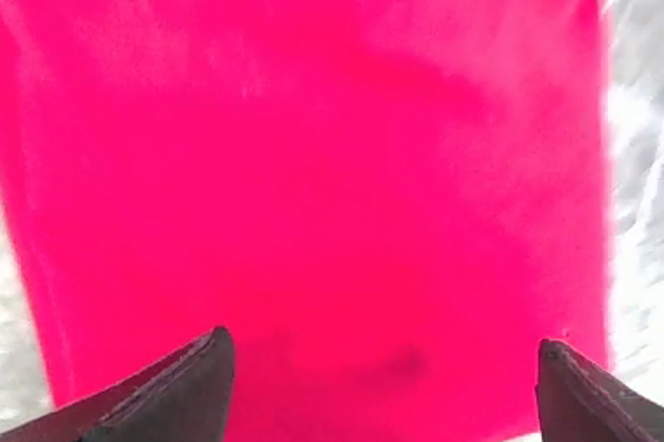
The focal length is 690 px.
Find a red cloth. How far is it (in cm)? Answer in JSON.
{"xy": [290, 81], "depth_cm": 22.8}
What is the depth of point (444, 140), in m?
0.252
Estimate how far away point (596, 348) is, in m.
0.283
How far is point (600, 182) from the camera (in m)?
0.291
